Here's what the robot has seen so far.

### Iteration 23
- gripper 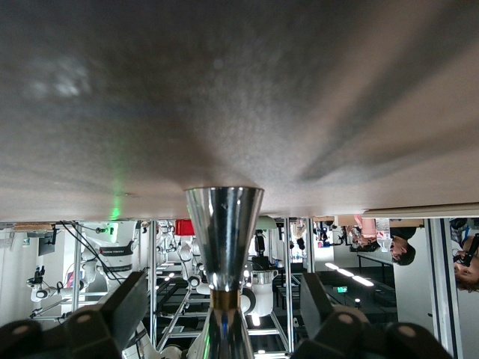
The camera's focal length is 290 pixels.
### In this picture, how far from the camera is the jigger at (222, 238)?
about 13.7 centimeters

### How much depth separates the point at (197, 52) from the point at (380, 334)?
about 7.0 centimeters


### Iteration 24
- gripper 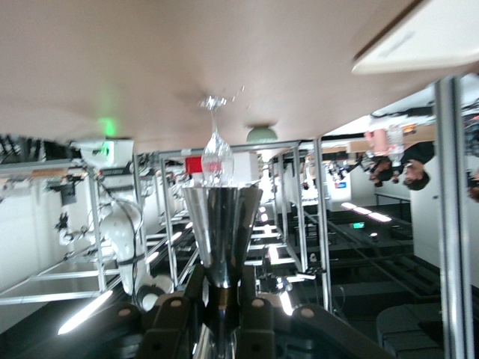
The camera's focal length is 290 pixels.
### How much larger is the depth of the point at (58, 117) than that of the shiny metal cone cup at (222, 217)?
about 57.7 centimeters

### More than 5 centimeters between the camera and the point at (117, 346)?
yes

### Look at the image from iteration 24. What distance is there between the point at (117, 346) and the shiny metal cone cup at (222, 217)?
about 6.3 centimeters

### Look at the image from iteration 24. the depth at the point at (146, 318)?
about 11.6 centimeters


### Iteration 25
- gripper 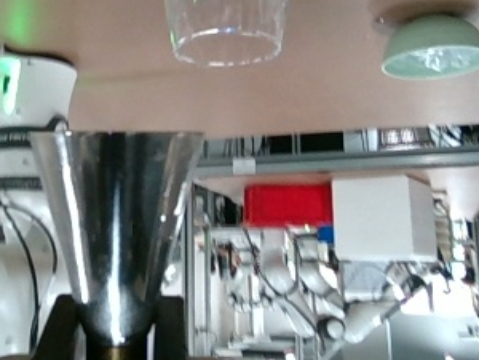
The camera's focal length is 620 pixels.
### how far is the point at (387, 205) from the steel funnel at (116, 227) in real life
about 223.9 centimeters


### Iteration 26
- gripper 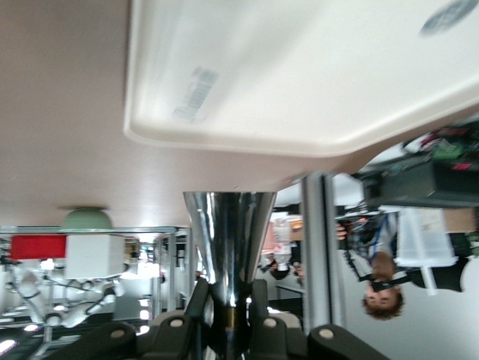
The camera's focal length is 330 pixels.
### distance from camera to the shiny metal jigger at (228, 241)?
about 12.6 centimeters

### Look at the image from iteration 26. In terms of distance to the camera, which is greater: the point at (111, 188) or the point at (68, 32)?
the point at (111, 188)

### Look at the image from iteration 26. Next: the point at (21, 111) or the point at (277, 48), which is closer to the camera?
the point at (277, 48)

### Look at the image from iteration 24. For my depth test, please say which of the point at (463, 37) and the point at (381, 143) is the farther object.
the point at (381, 143)

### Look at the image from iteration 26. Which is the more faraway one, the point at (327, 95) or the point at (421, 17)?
the point at (327, 95)

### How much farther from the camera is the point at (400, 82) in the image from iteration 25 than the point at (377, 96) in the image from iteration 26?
89.7 centimeters

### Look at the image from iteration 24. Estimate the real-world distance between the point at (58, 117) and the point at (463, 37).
about 82.4 centimeters

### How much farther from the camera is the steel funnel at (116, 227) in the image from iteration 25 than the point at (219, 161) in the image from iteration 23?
3.8 centimeters

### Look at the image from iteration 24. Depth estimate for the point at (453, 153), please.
about 61.9 centimeters

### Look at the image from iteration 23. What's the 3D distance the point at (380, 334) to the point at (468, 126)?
about 7.9 centimeters

